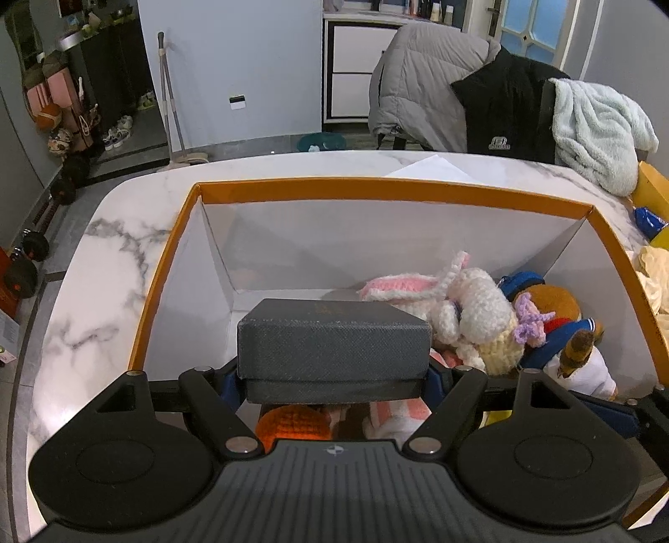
Would you say the orange-rimmed bin at column 376, row 186 lies more than 7 cm from where the camera is?
yes
What's the 3D distance pixel column 111, row 247 to the orange-rimmed bin at column 376, row 186?
28.5 cm
What depth would a depth sensor at the camera report for pixel column 556, row 365?
12.9 cm
Quick one: depth of the dark grey box at column 333, row 340?
10.7 cm
